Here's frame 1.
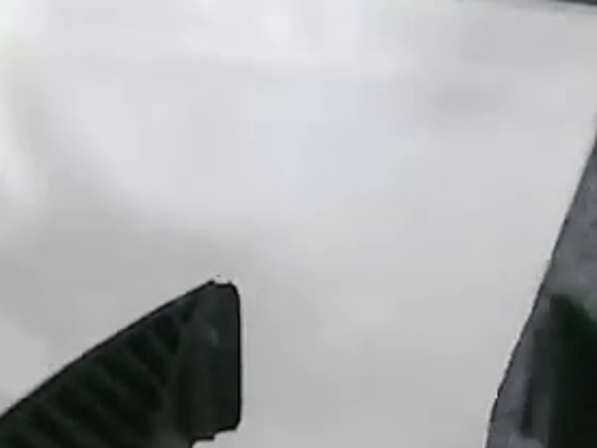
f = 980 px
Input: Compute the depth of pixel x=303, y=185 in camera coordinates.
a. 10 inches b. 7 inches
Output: b. 7 inches
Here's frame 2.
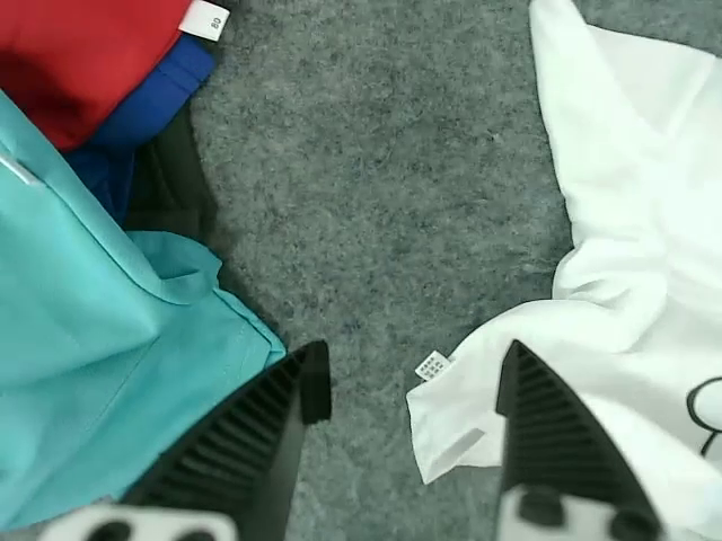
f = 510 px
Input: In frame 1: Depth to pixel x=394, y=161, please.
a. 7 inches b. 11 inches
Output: a. 7 inches
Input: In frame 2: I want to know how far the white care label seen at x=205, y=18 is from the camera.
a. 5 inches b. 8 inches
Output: b. 8 inches
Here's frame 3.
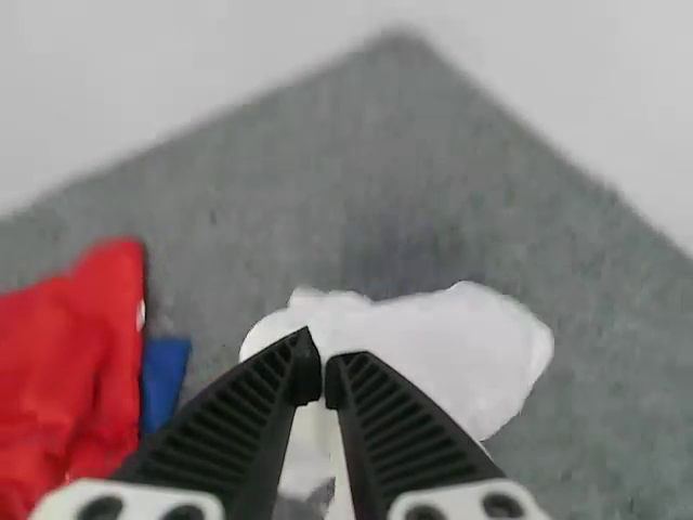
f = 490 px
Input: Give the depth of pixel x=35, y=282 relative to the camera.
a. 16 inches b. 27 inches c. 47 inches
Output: a. 16 inches
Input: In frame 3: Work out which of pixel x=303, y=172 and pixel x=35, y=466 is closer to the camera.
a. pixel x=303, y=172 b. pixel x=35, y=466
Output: b. pixel x=35, y=466
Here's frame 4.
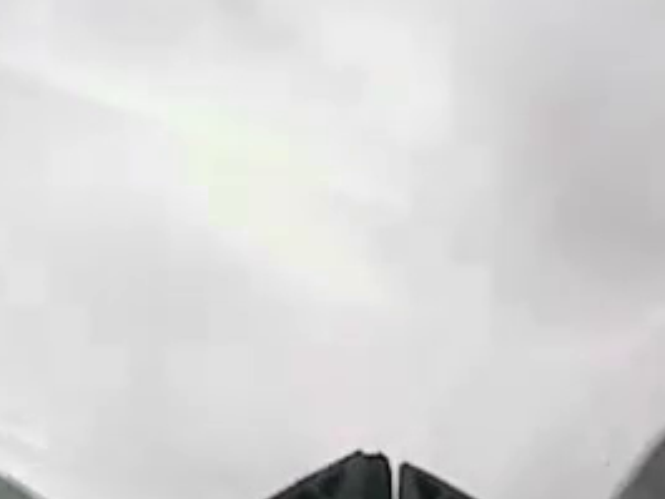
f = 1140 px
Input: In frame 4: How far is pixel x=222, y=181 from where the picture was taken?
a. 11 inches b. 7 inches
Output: b. 7 inches
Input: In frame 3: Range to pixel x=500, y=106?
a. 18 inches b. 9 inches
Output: a. 18 inches
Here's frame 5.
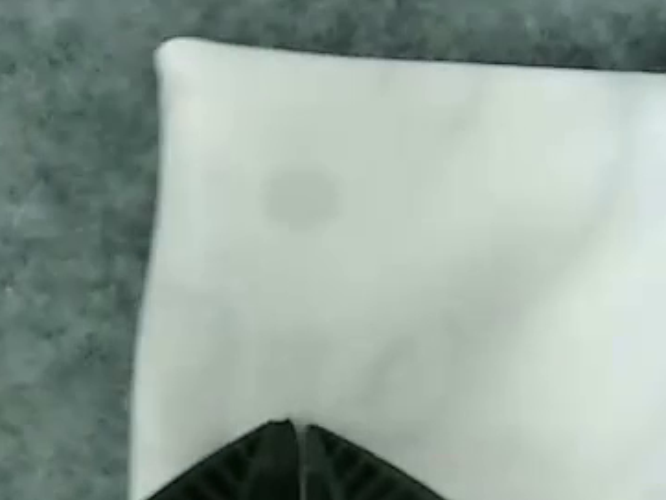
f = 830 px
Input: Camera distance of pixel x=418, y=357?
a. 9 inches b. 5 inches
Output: b. 5 inches
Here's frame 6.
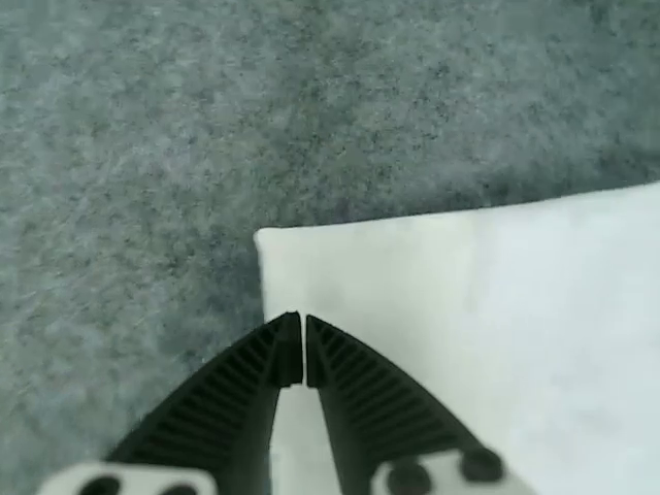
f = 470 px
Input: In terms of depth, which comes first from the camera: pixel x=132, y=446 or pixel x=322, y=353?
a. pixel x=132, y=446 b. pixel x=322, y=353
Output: a. pixel x=132, y=446
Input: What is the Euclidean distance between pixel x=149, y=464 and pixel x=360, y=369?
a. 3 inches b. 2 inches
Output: b. 2 inches
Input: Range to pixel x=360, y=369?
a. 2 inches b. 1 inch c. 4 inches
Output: c. 4 inches
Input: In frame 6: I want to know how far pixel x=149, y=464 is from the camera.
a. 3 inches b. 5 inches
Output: a. 3 inches
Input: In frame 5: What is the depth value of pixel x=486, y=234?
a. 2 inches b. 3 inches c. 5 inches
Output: c. 5 inches
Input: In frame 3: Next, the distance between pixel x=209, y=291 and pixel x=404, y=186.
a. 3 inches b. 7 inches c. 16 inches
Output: b. 7 inches
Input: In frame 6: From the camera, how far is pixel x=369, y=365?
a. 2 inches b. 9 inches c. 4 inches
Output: c. 4 inches
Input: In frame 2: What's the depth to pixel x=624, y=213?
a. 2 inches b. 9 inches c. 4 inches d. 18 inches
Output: b. 9 inches
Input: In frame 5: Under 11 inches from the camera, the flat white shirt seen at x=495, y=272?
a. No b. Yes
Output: b. Yes
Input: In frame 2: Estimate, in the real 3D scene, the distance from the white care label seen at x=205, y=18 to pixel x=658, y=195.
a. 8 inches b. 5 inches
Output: a. 8 inches
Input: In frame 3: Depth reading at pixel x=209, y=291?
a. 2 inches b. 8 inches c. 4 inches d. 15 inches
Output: d. 15 inches
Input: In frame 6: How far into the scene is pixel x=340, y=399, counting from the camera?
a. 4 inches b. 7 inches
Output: a. 4 inches
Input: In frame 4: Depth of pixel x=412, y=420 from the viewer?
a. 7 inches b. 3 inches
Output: a. 7 inches
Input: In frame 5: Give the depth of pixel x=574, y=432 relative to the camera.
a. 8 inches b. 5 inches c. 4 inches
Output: b. 5 inches
